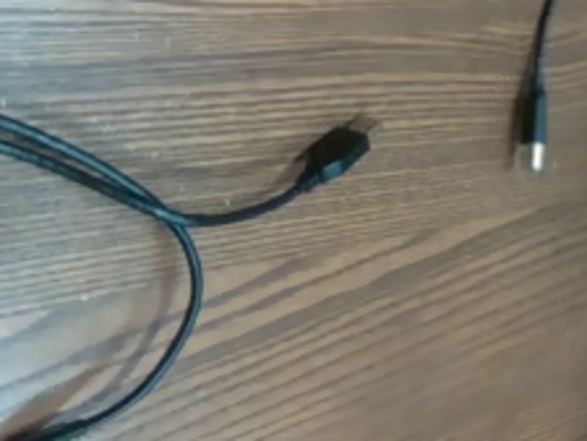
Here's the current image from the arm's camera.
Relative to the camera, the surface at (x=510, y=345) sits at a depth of 46 centimetres.
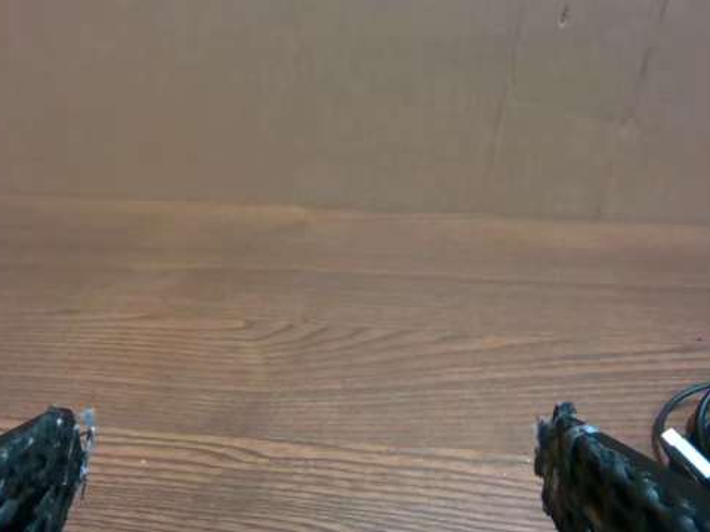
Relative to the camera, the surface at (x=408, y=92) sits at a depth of 56 centimetres.
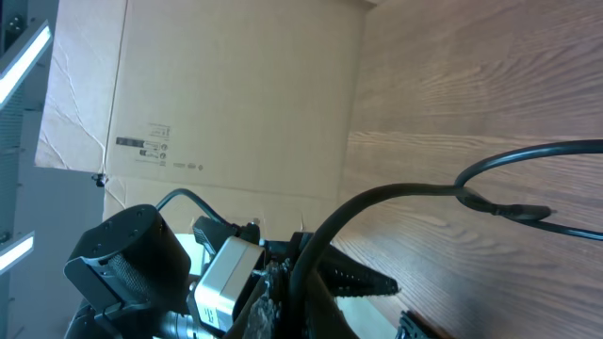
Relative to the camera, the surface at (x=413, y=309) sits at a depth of 62 centimetres.
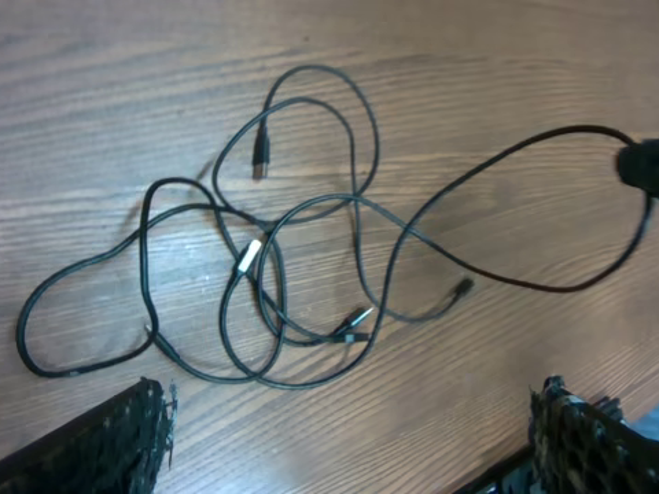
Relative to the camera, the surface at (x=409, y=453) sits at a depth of 45 centimetres.
